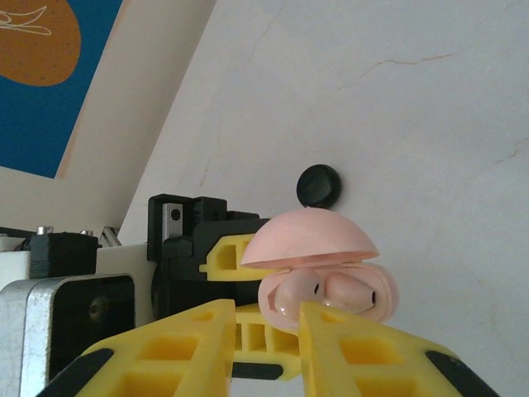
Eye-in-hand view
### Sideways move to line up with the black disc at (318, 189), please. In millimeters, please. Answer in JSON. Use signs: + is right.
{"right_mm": 52}

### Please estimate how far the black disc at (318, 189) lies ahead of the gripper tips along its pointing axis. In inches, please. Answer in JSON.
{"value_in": 9.0}

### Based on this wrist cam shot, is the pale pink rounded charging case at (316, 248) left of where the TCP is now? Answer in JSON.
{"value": false}

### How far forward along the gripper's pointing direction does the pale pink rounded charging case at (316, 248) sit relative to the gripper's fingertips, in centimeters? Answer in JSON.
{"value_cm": 1.0}

